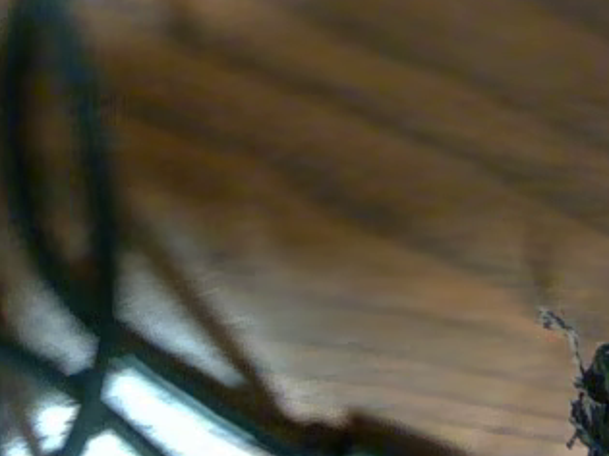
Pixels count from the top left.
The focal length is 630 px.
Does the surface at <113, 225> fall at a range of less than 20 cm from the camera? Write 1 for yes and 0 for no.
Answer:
1
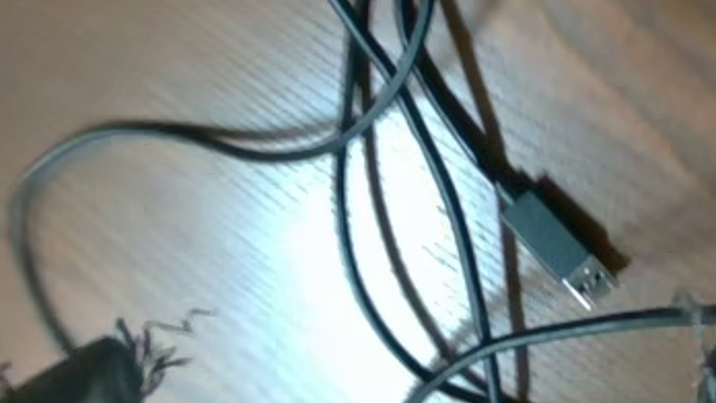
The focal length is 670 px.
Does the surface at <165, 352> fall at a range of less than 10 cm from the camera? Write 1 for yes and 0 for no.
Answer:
0
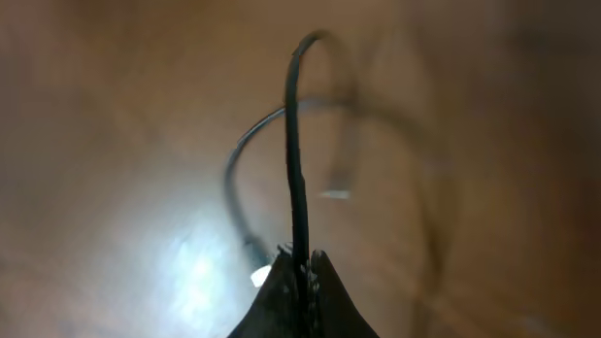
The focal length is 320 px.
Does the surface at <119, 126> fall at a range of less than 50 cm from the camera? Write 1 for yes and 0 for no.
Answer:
1
